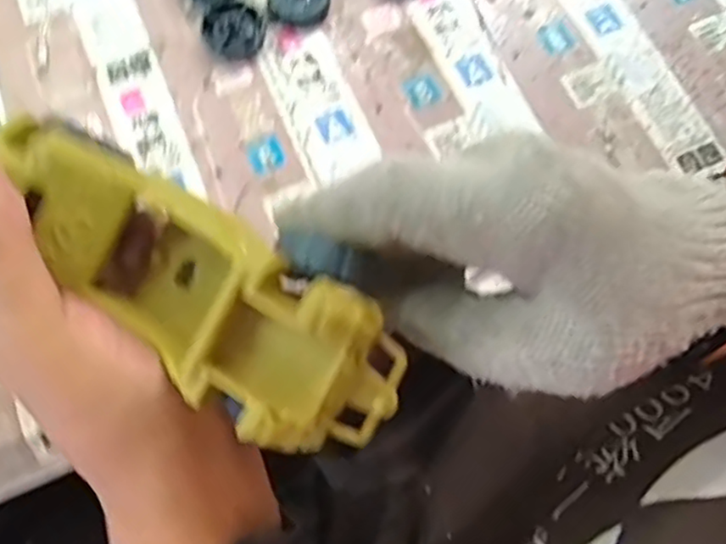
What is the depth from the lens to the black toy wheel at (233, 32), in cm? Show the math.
Opposite edges: (201, 32), (266, 32)
Physical size across the view ≈ 4.0 cm
Apparent size = 266 - 201 = 65 px
Focal length ≈ 670 px
Distance = focal length × physical size / apparent size = 670 × 4.0 / 65 = 41.2 cm
